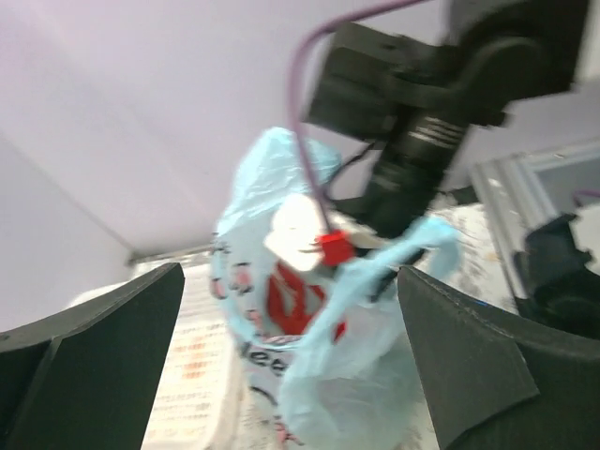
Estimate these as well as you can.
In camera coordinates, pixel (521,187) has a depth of 57.1 cm.
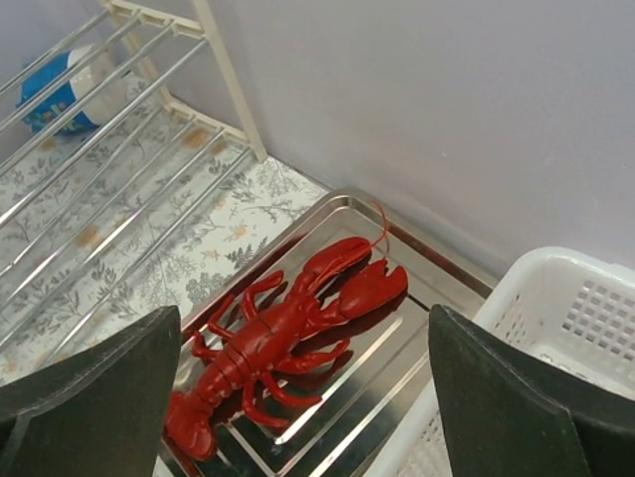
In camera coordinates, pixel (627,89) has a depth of 31.5 cm.
